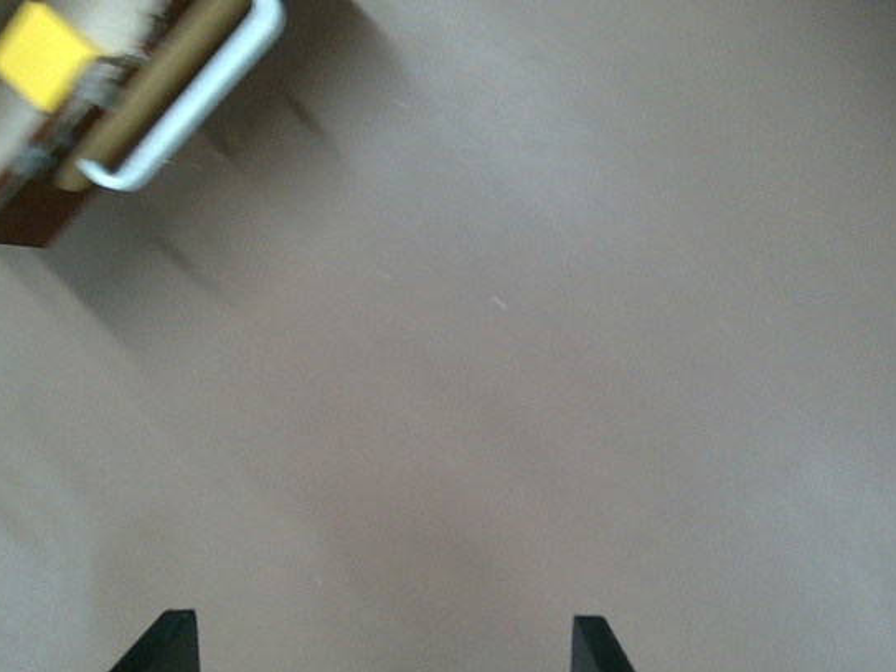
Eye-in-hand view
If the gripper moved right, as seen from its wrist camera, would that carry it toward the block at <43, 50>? No.
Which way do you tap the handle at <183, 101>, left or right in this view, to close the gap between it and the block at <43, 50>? Left.
